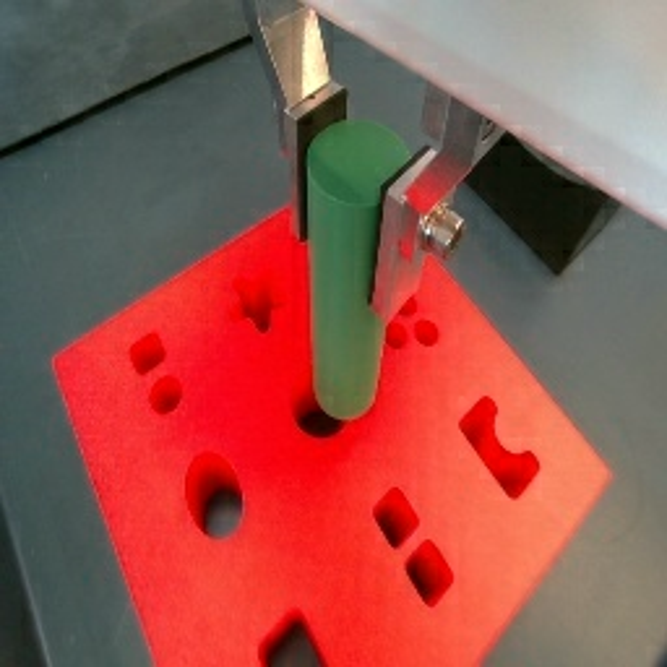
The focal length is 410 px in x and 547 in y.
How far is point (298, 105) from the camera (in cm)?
12.7
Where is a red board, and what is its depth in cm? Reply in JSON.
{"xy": [415, 530], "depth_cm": 20.6}
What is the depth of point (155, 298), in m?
0.254
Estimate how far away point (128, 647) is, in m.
0.219
